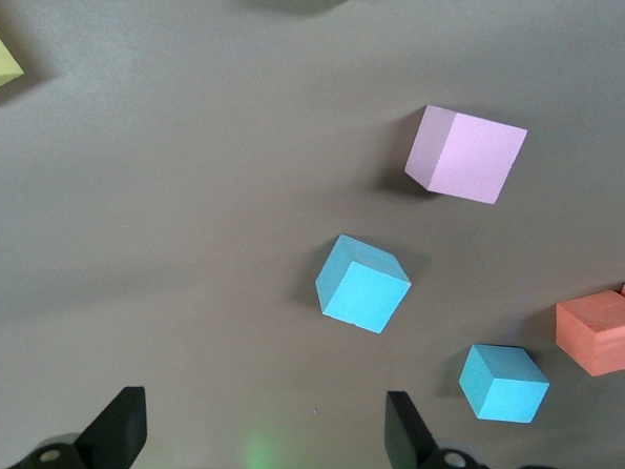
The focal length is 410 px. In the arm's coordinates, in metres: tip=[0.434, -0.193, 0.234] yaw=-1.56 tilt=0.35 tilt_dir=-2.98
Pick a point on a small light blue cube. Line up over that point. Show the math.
Small light blue cube: pixel (362, 283)
Where the gripper would land: (265, 215)
Error right in the image ≈ 0.083 m
Error up in the image ≈ -0.046 m
Image right, in the arm's axes = (cos(yaw), sin(yaw)) = (cos(-1.56), sin(-1.56)) = (0.011, -1.000)
Image up, in the arm's axes = (-sin(yaw), cos(yaw)) = (1.000, 0.011)
Move = error right × image right + error up × image up = 0.083 × (0.011, -1.000) + (-0.046) × (1.000, 0.011) = (-0.045, -0.084) m
New position = tip + move = (0.434, -0.193) + (-0.045, -0.084) = (0.389, -0.277) m
Length of the move = √((-0.045)² + (-0.084)²) = 0.095 m
Already lined up (within 0.02 m)? 0.095 ≥ 0.02, so no
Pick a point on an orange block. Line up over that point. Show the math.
Orange block: pixel (590, 321)
Where the gripper would land: (265, 215)
Error right in the image ≈ 0.324 m
Error up in the image ≈ -0.111 m
Image right, in the arm's axes = (cos(yaw), sin(yaw)) = (cos(-1.56), sin(-1.56)) = (0.011, -1.000)
Image up, in the arm's axes = (-sin(yaw), cos(yaw)) = (1.000, 0.011)
Move = error right × image right + error up × image up = 0.324 × (0.011, -1.000) + (-0.111) × (1.000, 0.011) = (-0.107, -0.325) m
New position = tip + move = (0.434, -0.193) + (-0.107, -0.325) = (0.327, -0.518) m
Length of the move = √((-0.107)² + (-0.325)²) = 0.342 m
Already lined up (within 0.02 m)? 0.342 ≥ 0.02, so no
